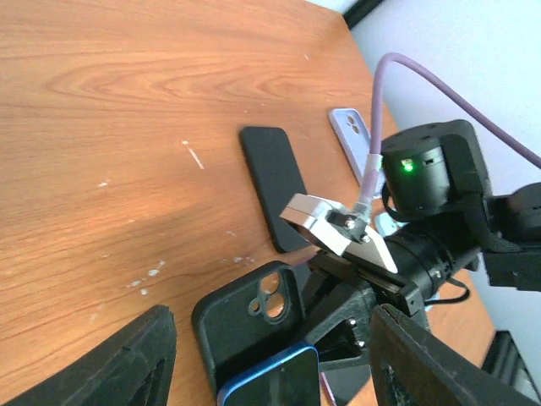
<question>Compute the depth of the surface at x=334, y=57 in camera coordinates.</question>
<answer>59.5 cm.</answer>
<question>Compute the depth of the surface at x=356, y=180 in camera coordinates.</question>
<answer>49.4 cm.</answer>
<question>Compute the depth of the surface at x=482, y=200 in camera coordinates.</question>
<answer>23.3 cm.</answer>
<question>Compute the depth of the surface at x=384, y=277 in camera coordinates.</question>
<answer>23.0 cm.</answer>
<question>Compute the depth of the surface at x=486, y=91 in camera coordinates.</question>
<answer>59.1 cm.</answer>
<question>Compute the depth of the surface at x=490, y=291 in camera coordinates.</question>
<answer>64.9 cm.</answer>
